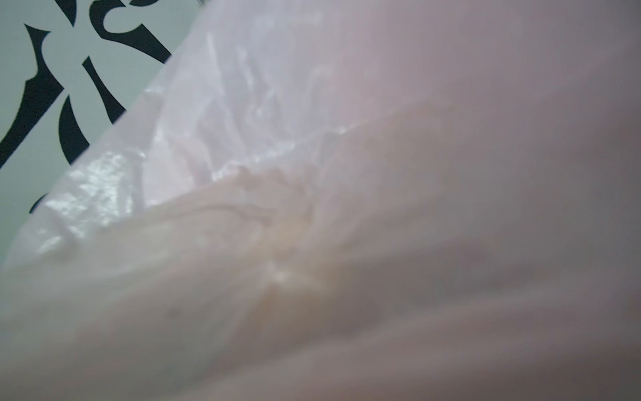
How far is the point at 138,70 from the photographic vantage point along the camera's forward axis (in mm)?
397

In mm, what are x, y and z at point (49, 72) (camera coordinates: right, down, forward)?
(-363, -169, 312)

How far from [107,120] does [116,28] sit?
0.466 feet

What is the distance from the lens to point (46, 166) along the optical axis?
0.316 meters

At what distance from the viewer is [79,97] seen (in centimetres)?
33.9

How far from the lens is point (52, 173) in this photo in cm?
31.9

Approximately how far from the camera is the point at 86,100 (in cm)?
34.7

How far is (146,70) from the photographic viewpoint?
0.408m

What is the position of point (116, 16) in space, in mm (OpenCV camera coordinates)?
(-316, -283, 366)

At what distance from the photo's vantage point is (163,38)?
0.424 metres

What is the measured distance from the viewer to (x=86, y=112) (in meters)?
0.348

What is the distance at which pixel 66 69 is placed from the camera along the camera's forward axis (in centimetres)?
32.6

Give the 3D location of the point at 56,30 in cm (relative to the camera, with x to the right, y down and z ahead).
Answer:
(-35.4, -22.4, 31.4)
